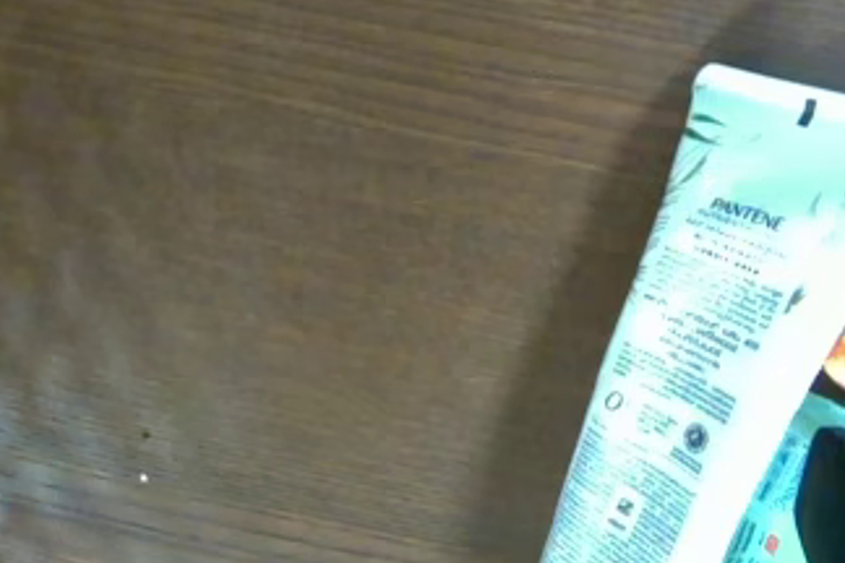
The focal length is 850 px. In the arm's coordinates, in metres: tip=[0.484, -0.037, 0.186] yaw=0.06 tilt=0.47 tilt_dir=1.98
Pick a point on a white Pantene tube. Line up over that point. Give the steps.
White Pantene tube: at (812, 165)
Spot straight below the gripper: (484, 273)
Offset right in the image ≈ 0.091 m
Offset up in the image ≈ 0.037 m
Image right, in the arm's axes = (cos(yaw), sin(yaw)) = (cos(0.06), sin(0.06)) = (0.998, 0.060)
Image up, in the arm's axes = (-sin(yaw), cos(yaw)) = (-0.060, 0.998)
Move = offset right · image right + offset up · image up = 0.091 · (0.998, 0.060) + 0.037 · (-0.060, 0.998) = (0.089, 0.042) m
Goal = tip + move = (0.484, -0.037) + (0.089, 0.042) = (0.573, 0.005) m
Length of the move = √(0.089² + 0.042²) = 0.098 m
Lined up before the move (within 0.02 m)? 0.098 ≥ 0.02, so no
